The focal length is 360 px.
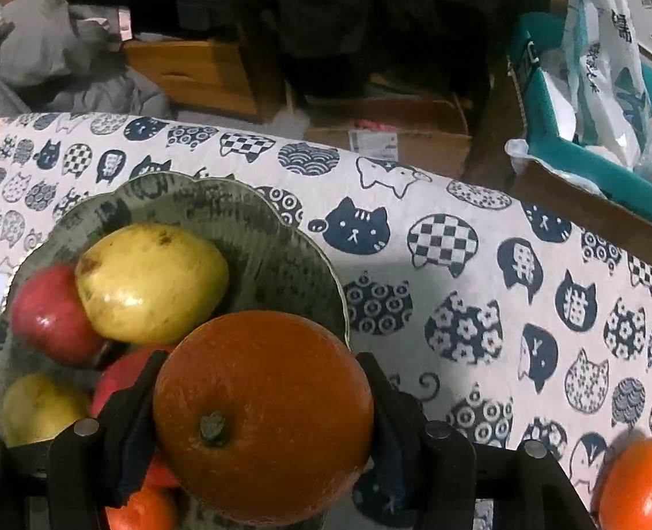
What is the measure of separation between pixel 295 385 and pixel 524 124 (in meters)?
0.36

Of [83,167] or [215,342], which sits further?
[83,167]

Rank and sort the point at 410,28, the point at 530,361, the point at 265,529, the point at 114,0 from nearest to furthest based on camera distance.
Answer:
the point at 265,529
the point at 530,361
the point at 410,28
the point at 114,0

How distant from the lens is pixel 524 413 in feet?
0.51

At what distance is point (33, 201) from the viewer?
0.809 ft

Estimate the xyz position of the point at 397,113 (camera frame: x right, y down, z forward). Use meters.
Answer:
(0.131, -0.259, 0.572)

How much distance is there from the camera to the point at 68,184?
0.25 m

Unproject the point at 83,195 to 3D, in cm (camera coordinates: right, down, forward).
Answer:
(-20.0, -6.0, 24.3)

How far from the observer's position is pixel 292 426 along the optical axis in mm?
74

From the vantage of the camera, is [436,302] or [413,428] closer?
[413,428]

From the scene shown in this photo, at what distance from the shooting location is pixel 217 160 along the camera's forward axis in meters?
0.23

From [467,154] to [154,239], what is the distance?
19.89 inches

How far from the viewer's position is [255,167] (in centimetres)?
22.4

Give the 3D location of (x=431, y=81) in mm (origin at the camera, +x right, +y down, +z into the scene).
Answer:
(212, -341, 591)

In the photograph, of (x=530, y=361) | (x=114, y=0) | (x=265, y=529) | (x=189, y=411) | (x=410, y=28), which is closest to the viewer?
(x=189, y=411)

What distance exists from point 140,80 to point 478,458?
87.8 cm

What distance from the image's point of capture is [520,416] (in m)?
0.15

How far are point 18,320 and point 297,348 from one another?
0.586 ft

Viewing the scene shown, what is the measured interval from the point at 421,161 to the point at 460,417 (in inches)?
18.25

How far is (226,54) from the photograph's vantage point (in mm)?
559

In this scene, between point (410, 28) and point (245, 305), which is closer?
point (245, 305)

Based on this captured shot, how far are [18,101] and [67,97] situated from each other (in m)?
0.24

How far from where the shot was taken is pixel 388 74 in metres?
0.62
